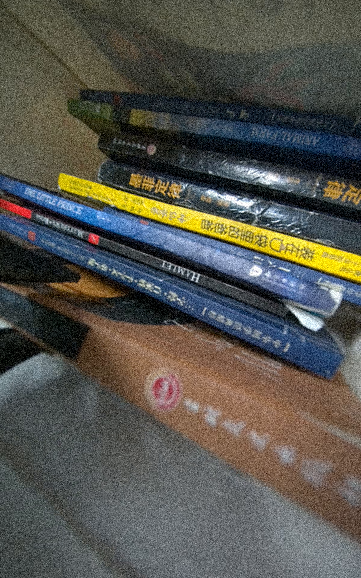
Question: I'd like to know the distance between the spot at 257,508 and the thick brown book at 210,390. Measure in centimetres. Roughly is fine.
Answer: 8 cm.

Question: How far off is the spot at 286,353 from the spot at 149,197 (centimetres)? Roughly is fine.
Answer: 11 cm.

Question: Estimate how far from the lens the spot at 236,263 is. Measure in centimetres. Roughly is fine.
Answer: 10 cm.

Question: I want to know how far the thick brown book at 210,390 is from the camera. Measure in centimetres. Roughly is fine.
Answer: 5 cm.

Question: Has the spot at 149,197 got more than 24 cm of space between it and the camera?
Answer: No.

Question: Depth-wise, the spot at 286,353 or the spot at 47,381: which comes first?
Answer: The spot at 286,353.

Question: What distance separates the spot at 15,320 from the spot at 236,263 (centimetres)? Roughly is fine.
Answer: 8 cm.

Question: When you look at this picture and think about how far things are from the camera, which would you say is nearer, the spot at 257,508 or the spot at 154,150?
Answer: The spot at 257,508.

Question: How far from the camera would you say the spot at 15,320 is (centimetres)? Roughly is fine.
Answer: 7 cm.

